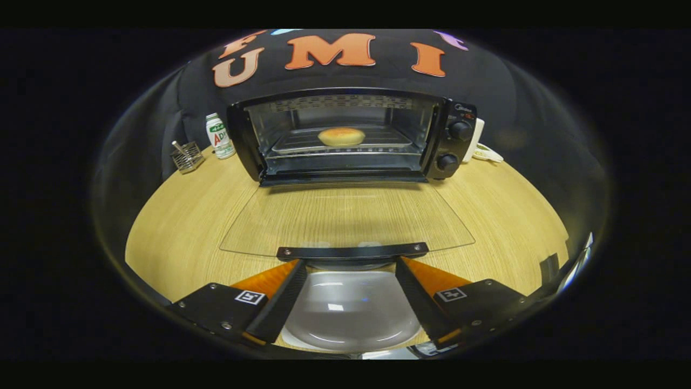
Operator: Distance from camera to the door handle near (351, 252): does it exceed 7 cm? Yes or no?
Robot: Yes
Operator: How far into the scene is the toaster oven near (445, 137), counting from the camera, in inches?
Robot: Around 8.4 in.
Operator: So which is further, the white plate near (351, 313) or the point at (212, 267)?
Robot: The point at (212, 267) is further away.
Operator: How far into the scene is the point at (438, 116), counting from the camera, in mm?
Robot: Roughly 195 mm from the viewpoint.
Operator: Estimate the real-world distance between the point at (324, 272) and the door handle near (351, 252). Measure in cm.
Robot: I'd say 4.5 cm.
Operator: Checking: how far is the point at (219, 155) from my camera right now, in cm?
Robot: Close to 41.0 cm.
